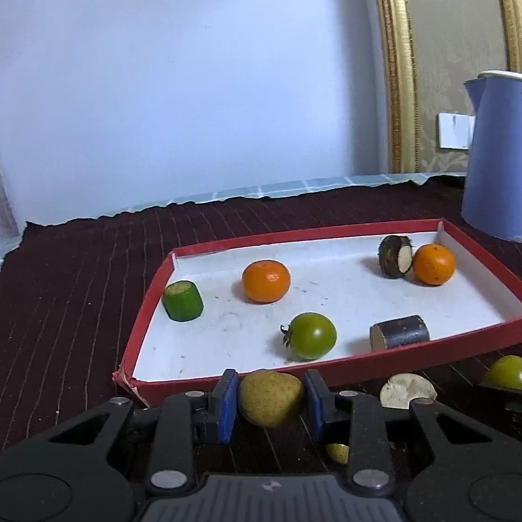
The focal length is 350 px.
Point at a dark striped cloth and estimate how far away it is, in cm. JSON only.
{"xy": [34, 353], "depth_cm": 28.1}
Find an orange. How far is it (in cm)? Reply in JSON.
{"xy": [265, 280], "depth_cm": 30.3}
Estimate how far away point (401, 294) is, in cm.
30.3
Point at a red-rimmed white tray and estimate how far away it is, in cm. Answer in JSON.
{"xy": [485, 309], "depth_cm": 27.3}
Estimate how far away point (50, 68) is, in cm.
69.9
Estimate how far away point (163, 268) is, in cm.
32.8
